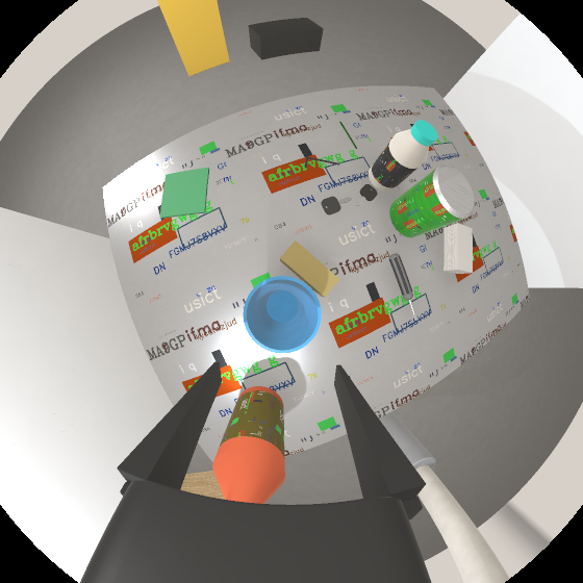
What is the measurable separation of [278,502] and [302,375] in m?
1.312

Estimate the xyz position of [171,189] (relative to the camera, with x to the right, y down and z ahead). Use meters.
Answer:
(-0.184, -0.155, 0.286)

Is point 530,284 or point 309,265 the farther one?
point 530,284

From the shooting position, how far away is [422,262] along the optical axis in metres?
0.307

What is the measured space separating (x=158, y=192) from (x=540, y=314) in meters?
2.368

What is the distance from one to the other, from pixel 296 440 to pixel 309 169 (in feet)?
1.376

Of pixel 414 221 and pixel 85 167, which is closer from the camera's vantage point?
pixel 414 221

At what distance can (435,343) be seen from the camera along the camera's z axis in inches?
12.21

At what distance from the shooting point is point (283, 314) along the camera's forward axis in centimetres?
29.6

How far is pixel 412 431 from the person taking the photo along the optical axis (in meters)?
0.951

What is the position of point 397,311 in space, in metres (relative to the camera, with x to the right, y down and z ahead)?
(0.156, 0.030, 0.306)

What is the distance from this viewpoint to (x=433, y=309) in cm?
30.9

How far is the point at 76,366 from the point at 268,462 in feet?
1.211

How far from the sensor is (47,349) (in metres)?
0.197

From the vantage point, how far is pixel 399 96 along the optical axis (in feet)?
0.996

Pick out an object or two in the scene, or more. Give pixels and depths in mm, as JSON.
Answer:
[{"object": "cup", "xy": [282, 314], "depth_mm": 296}, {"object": "bottle", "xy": [252, 448], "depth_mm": 162}, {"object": "block", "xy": [309, 269], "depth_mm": 269}, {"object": "key", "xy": [333, 204], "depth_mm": 297}, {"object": "tile", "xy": [184, 193], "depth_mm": 287}, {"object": "can", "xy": [432, 203], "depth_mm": 200}]

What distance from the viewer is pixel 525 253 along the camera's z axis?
0.363 meters

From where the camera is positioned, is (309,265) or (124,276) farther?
(124,276)
